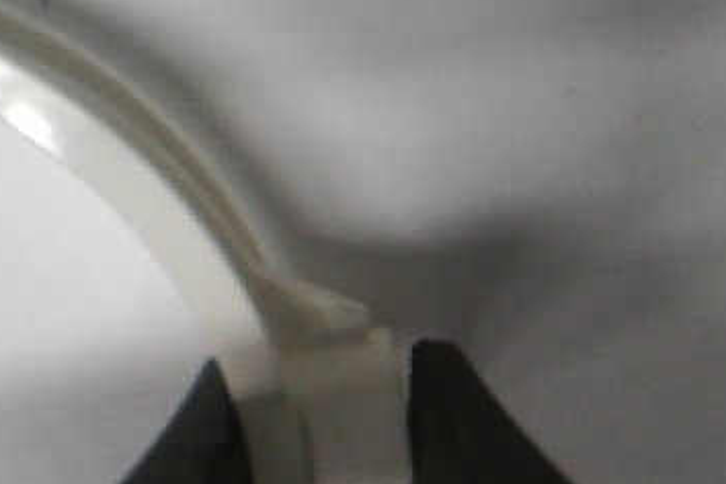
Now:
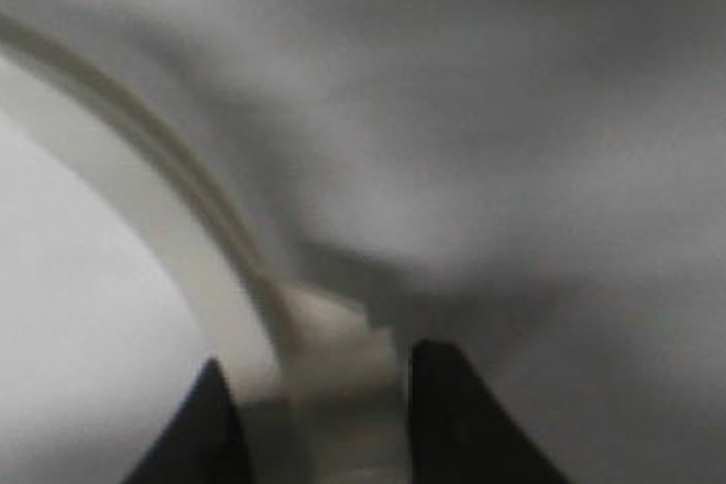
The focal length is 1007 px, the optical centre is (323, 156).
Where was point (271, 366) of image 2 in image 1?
moved
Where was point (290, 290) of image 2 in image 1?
moved
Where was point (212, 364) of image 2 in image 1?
on the gripper
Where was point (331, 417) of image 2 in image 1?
moved
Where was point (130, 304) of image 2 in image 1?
out of view
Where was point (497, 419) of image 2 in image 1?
on the gripper
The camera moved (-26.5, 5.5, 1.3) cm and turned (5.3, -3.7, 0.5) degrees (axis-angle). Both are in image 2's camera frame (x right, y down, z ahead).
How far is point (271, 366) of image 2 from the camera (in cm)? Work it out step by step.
Match in image 1: it moved, so can't triangulate
Depth ≈ 10.1 cm
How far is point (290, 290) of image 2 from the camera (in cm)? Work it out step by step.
Match in image 1: it moved, so can't triangulate
Depth ≈ 10.6 cm
